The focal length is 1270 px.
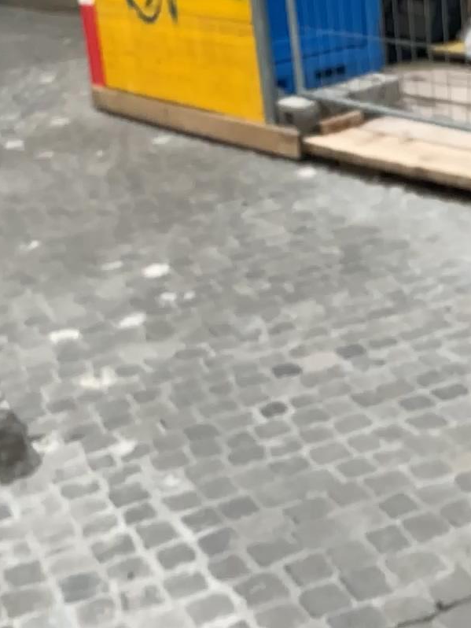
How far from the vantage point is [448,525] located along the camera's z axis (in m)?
2.80

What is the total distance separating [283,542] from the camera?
9.26ft

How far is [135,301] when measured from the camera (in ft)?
14.3

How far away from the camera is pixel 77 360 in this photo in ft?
12.9

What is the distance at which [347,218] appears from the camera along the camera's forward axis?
489 cm

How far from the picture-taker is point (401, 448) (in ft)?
10.3

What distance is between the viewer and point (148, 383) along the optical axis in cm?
371
